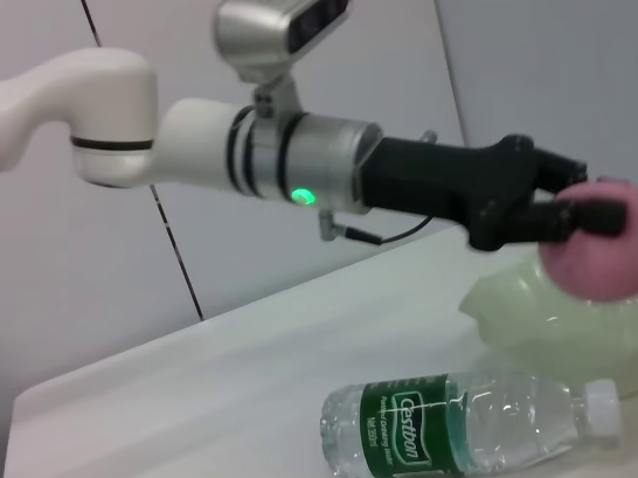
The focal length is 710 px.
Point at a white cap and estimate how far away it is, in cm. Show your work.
Position in the image: (602, 394)
Opposite edges: (600, 380), (604, 437)
Size in the image = sqrt((604 - 600)^2 + (437 - 380)^2) = 57 px
Actual size ≈ 3.2 cm
Depth = focal length * actual size / size in the image = 710 * 3.2 / 57 = 39.9 cm
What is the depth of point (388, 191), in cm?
40.0
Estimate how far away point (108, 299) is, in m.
0.83
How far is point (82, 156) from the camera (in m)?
0.45
